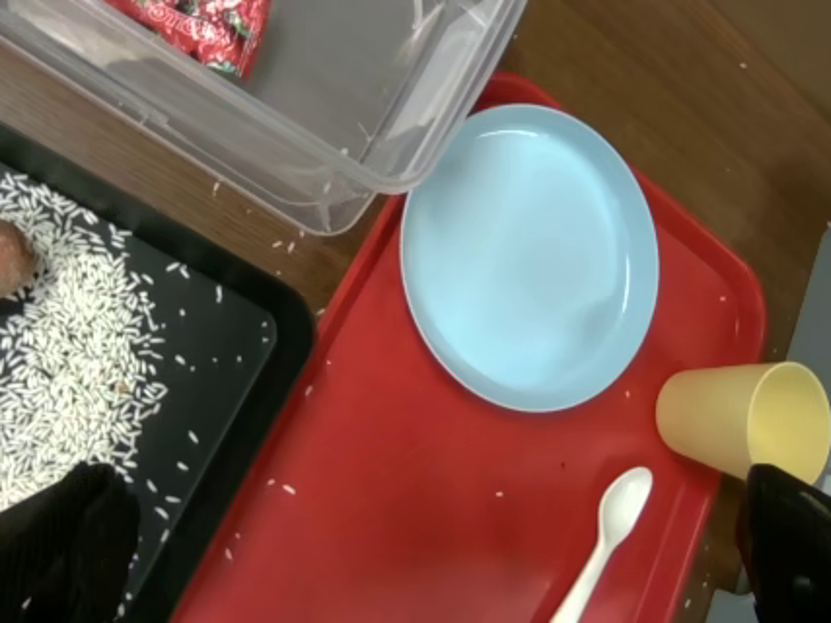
From the gripper's perspective, how far above or below its aim is the red tray at (411, 516)? Round it. -> Down: 0.20 meters
Give the along-axis distance from the fingertip plane to the red tray at (411, 516). Round it. -> 0.19 meters
Are the gripper fingertips closer than 0.62 meters to the yellow cup? Write 1 for yes and 0 for no. -> 1
Tell me the sideways distance I'd have to cover to line up with the black tray at (226, 398). Round it. -> Left: 0.10 meters
Is the red tray at (411, 516) left or right of the robot hand? -> Left
